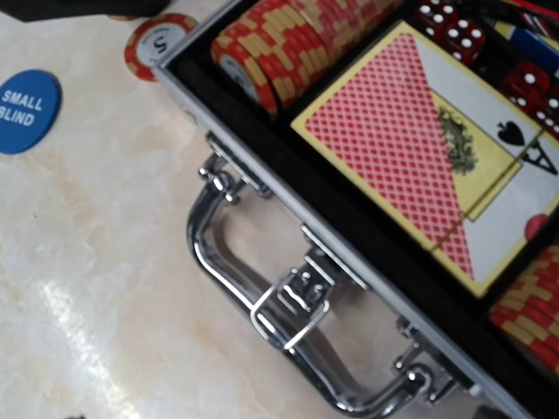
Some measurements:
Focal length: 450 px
The spot at pixel (51, 327) is farther from the camera than the spot at pixel (509, 343) by 5.7 cm.
From the viewpoint of this photo, the spot at pixel (49, 40) is 22.6 cm away.
Between the spot at pixel (25, 278) and the spot at pixel (80, 22), the lens is nearest to the spot at pixel (25, 278).
Weighing the spot at pixel (393, 356) against the spot at pixel (116, 156) for camera distance, the nearer is the spot at pixel (393, 356).
